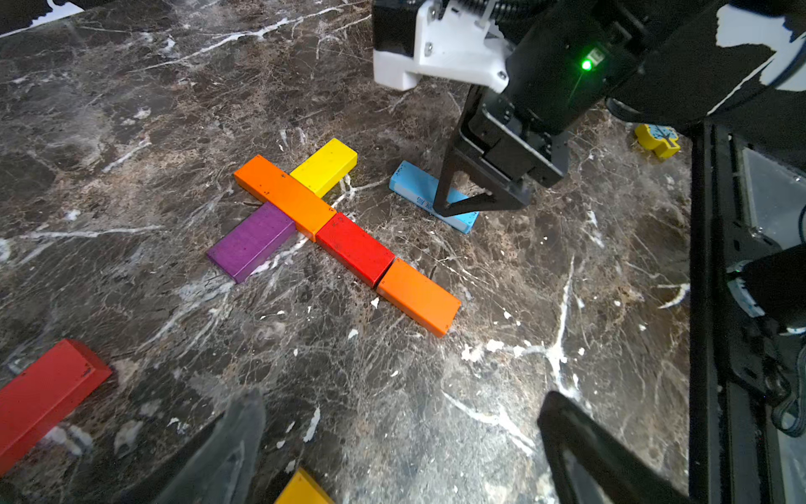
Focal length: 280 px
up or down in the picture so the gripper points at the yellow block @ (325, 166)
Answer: up
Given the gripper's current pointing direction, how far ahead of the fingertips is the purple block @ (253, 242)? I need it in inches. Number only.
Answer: 5.1
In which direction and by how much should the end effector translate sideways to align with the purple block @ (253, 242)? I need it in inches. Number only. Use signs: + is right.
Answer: -4.2
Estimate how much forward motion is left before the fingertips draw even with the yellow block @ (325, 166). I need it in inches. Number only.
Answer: 7.8
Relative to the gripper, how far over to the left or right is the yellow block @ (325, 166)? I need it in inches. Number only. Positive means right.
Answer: -2.5
